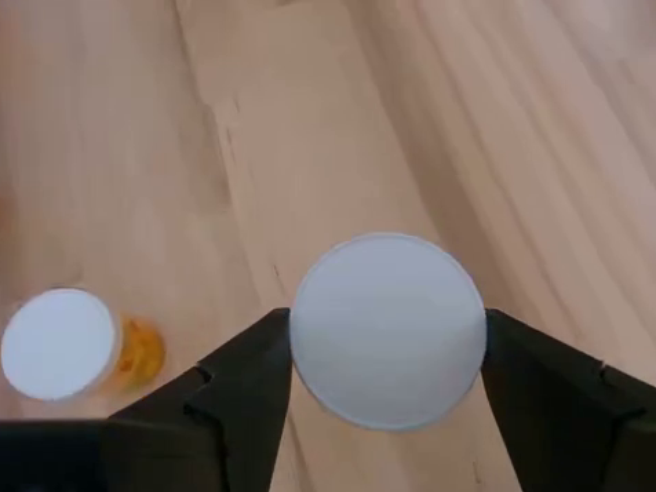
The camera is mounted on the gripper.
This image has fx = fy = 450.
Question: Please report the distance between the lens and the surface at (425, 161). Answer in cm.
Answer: It's about 27.7cm away.

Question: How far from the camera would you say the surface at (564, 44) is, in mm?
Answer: 305mm, roughly.

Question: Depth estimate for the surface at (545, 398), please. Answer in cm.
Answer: The surface at (545, 398) sits about 7.5cm away.

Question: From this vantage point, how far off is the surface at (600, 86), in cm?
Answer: Approximately 29.3cm.

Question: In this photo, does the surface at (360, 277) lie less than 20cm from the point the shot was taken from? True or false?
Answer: True

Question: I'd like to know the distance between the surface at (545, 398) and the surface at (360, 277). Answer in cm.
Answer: approx 4.2cm

